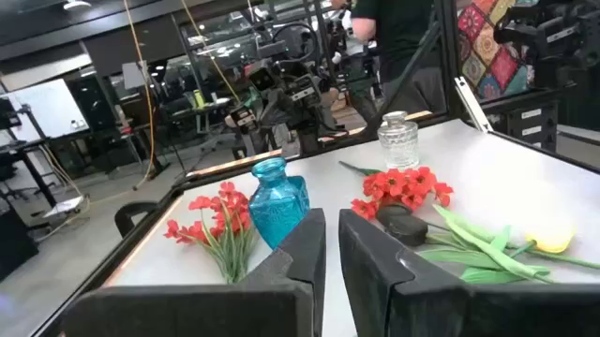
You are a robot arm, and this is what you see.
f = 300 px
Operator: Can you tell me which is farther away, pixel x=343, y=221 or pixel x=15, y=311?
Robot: pixel x=15, y=311
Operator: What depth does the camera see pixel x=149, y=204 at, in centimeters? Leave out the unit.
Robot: 67
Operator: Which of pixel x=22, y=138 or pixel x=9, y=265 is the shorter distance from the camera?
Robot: pixel x=9, y=265
